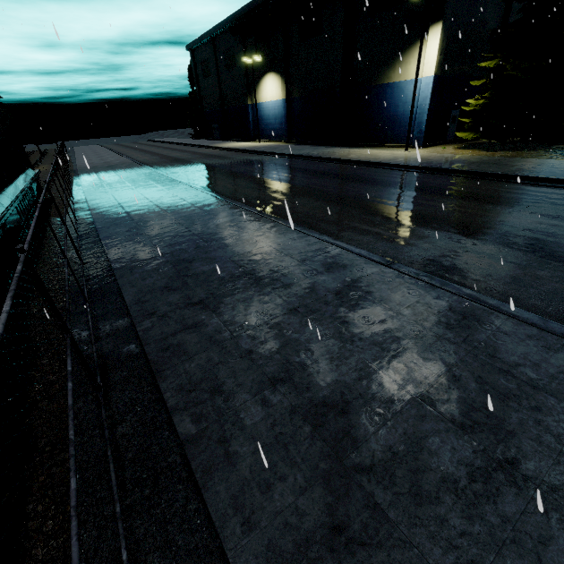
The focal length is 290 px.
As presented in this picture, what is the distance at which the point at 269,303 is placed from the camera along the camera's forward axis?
212 inches

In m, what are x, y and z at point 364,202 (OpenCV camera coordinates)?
(3.42, -3.27, 11.87)

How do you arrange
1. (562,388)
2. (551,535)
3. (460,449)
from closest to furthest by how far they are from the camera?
(551,535) → (460,449) → (562,388)

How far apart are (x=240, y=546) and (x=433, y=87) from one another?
3017 centimetres

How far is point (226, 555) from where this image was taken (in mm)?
2434

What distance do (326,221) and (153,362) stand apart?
7582 mm

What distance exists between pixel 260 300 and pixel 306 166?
17905 millimetres

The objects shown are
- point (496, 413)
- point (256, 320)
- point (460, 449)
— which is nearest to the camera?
point (460, 449)

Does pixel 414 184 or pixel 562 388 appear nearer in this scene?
pixel 562 388

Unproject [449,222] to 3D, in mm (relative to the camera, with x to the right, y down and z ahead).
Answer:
(5401, -1916, 9253)

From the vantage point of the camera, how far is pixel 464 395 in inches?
135

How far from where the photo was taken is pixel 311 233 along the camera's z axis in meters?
8.40

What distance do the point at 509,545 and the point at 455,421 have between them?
1065 mm

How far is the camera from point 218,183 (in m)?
17.5

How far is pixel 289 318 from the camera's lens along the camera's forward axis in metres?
4.96

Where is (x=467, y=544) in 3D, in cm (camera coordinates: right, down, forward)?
(147, 208, 227)

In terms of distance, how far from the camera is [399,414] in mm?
3277

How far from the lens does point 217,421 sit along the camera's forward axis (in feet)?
11.0

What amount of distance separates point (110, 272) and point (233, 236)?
340 centimetres

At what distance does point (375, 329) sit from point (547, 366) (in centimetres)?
215

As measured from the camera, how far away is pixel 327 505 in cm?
255

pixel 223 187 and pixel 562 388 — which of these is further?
pixel 223 187

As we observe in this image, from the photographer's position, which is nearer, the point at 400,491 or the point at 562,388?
the point at 400,491
